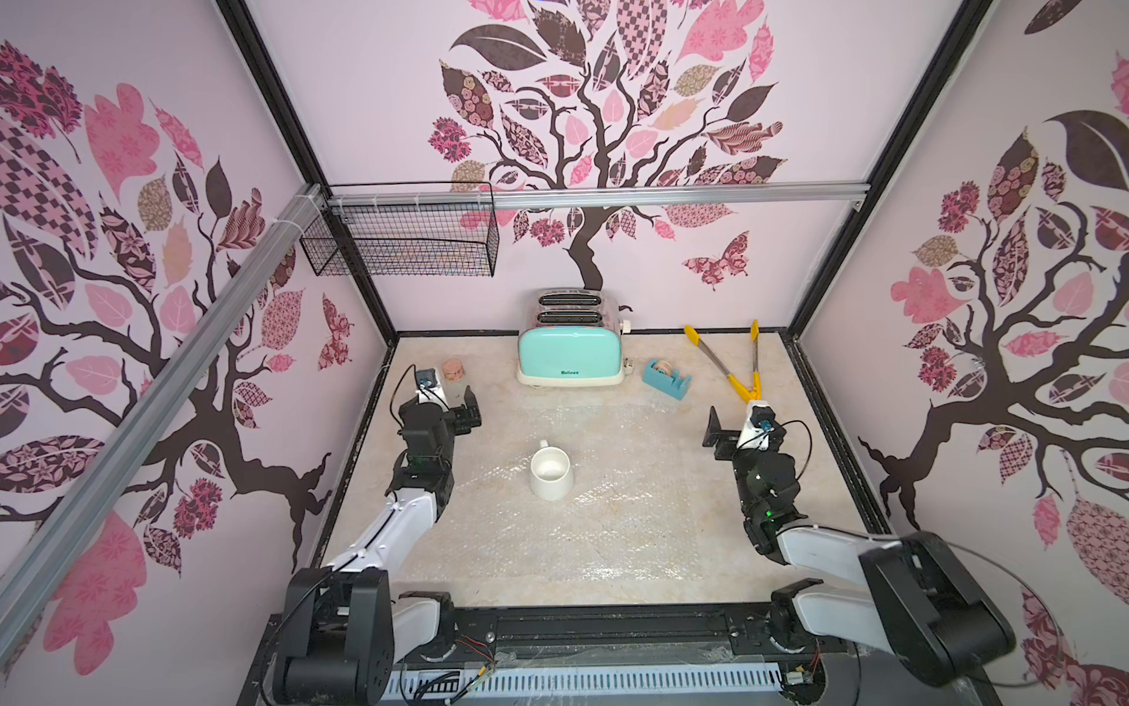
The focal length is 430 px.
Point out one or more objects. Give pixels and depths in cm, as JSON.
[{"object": "white ceramic mug", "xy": [551, 477], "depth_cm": 84.9}, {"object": "teal tape dispenser", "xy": [661, 376], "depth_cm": 107.2}, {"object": "mint green toaster", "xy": [573, 336], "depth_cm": 98.3}, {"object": "black wire basket", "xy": [390, 222], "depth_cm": 93.8}, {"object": "small pink lidded jar", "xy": [454, 371], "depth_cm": 100.2}]
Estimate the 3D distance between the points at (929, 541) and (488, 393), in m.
0.897
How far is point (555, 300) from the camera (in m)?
1.069
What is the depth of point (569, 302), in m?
1.072
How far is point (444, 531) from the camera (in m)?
0.877
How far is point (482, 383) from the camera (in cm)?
111.5
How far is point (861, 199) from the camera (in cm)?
94.5
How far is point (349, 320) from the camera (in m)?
1.060
